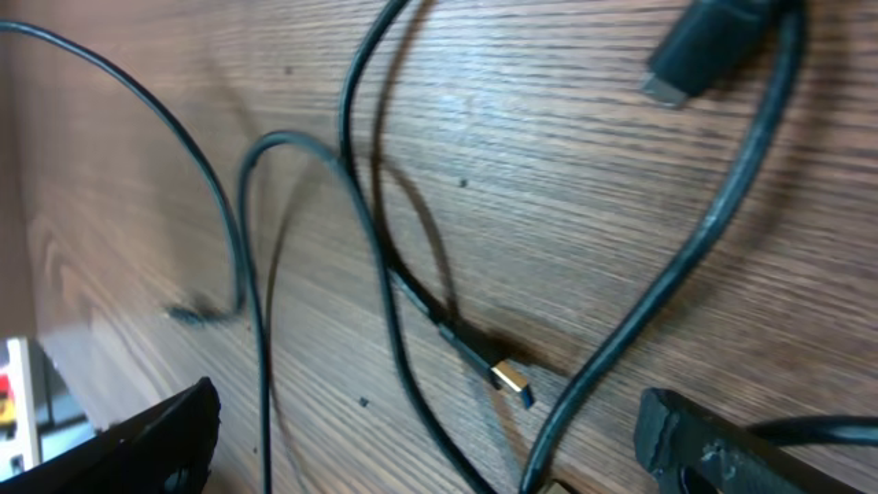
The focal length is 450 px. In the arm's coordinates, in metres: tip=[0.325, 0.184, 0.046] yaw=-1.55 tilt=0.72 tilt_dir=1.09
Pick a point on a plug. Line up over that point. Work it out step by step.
Plug: pixel (480, 351)
Spot straight below the gripper: (549, 339)
Error right in the picture ≈ -0.019 m
Error up in the picture ≈ -0.006 m
Picture right, in the arm's axes = (cos(yaw), sin(yaw)) = (cos(-1.55), sin(-1.55)) = (0.021, -1.000)
Picture up, in the arm's axes = (-sin(yaw), cos(yaw)) = (1.000, 0.021)
Move = error right × picture right + error up × picture up = -0.019 × (0.021, -1.000) + (-0.006) × (1.000, 0.021) = (-0.006, 0.019) m
New position = tip + move = (0.325, 0.184) + (-0.006, 0.019) = (0.319, 0.203) m
Length of the move = √((-0.006)² + 0.019²) = 0.01992 m
Lined up before the move (within 0.02 m)? 0.01992 < 0.02, so yes
